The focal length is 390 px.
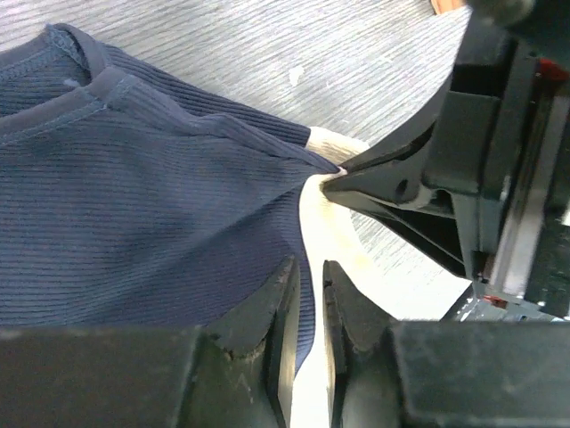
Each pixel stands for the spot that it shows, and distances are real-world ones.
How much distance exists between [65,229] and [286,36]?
12.8 centimetres

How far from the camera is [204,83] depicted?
16.8 centimetres

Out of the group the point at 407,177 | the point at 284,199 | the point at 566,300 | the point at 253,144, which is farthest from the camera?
the point at 284,199

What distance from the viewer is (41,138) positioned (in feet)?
0.431

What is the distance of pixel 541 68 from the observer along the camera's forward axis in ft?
0.249

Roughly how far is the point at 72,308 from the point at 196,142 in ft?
0.247

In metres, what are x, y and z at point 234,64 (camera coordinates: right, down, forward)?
(-0.022, -0.067, 0.174)

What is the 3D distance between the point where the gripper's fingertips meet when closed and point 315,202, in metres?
0.047

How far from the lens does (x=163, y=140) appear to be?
0.474 ft

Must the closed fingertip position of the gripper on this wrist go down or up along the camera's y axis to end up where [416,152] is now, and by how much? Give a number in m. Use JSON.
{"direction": "up", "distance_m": 0.040}

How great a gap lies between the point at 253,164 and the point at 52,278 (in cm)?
8.3

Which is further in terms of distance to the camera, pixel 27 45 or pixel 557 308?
pixel 27 45

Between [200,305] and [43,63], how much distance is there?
104mm

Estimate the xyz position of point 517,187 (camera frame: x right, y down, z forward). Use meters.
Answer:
(0.048, -0.005, 0.076)

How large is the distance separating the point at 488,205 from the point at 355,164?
0.308 ft

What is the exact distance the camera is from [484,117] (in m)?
0.077

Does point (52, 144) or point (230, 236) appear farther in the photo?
point (230, 236)

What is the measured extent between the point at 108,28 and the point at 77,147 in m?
0.048

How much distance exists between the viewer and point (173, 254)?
15.7 cm

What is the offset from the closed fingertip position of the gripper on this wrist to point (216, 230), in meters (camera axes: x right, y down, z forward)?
(-0.038, -0.012, 0.014)

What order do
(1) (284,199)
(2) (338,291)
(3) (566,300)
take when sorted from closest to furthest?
(3) (566,300), (2) (338,291), (1) (284,199)

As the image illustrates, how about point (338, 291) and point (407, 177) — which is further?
point (407, 177)

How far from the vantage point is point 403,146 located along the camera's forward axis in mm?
132

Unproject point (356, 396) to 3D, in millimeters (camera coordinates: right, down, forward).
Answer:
(10, 26, 55)

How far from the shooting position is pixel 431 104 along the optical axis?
0.402 feet

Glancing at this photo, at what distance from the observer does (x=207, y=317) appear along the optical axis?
160 mm

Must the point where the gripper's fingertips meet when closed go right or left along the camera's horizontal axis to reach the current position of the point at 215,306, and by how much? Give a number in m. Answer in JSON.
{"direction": "left", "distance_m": 0.038}
